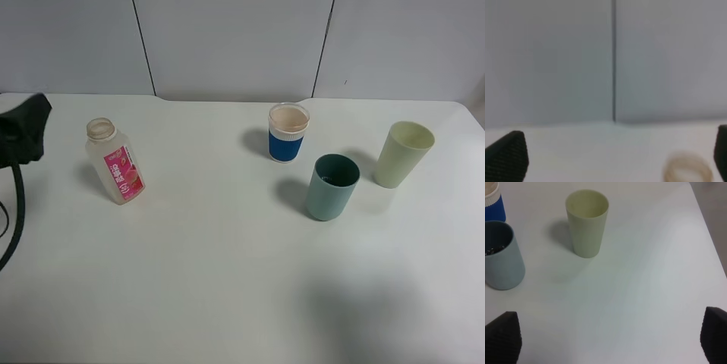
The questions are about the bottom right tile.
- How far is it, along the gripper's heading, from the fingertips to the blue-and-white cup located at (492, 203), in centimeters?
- Roughly 33.5 cm.
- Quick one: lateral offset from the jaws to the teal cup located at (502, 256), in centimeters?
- Roughly 14.7 cm to the left for the teal cup located at (502, 256).
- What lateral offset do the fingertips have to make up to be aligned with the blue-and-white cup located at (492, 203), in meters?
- Best guess: 0.207 m to the left.
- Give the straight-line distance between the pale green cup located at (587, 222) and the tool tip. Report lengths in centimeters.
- Approximately 26.1 cm.
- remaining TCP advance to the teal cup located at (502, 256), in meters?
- I'd say 0.206 m.
